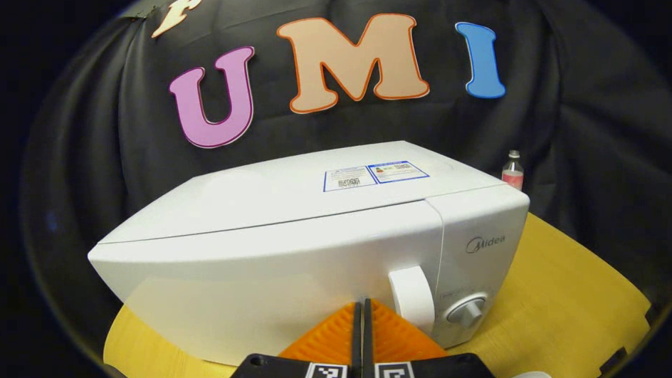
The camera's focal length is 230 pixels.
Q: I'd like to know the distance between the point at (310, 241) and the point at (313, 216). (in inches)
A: approx. 0.9 inches
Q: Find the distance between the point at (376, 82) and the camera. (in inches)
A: approx. 19.1 inches
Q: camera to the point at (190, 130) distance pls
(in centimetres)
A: approx. 53.0 centimetres
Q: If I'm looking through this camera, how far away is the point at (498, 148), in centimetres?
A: approx. 52.2 centimetres
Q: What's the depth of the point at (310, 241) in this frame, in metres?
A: approx. 0.107 metres
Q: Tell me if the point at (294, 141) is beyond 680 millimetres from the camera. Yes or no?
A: no
